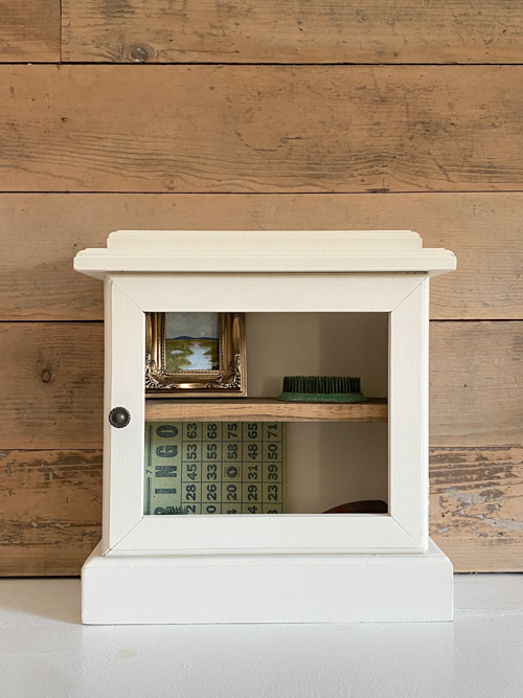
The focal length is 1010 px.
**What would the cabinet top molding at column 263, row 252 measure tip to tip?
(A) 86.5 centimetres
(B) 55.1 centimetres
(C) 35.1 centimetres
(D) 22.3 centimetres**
C

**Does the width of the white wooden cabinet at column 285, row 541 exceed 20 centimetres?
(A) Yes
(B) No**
A

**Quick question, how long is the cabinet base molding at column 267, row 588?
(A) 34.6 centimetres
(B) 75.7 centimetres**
A

